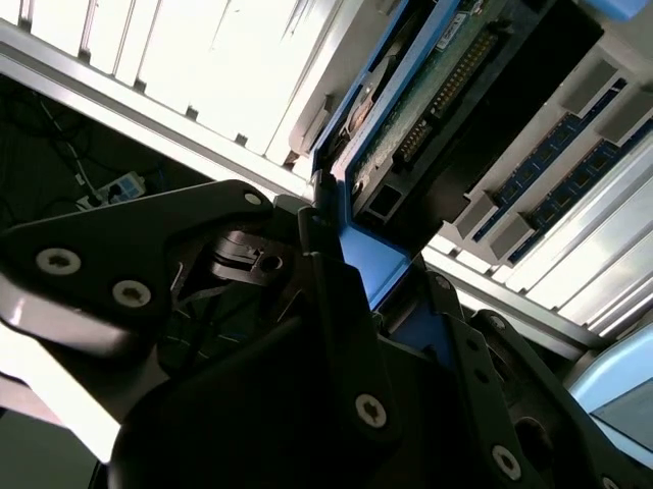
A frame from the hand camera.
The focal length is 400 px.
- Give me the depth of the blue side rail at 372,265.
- 13.0 centimetres
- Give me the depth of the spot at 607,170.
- 26.9 centimetres
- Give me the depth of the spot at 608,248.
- 33.9 centimetres
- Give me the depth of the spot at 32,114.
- 111.7 centimetres
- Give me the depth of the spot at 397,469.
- 6.5 centimetres
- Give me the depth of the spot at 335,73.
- 27.3 centimetres
